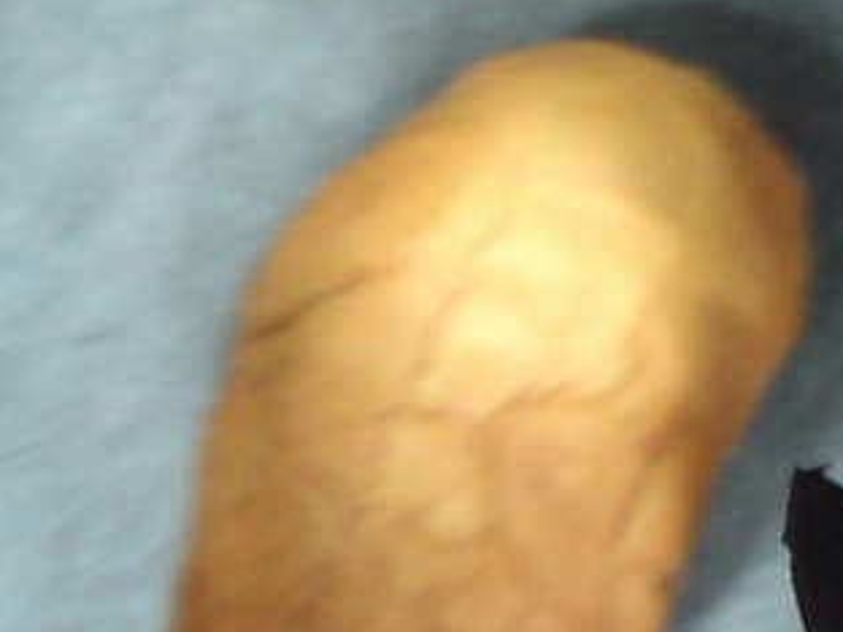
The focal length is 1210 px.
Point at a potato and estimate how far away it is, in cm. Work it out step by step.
Position in the image: (520, 325)
Edge pixels: (233, 366), (681, 562)
Apparent span = √((681 − 233)² + (562 − 366)²) = 489 px
Real span ≈ 4.4 cm
Depth = focal length × real span / apparent span = 1210 × 4.4 / 489 = 10.9 cm
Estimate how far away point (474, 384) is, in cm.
10.2
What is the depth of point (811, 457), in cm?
13.6
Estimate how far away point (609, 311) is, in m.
0.098
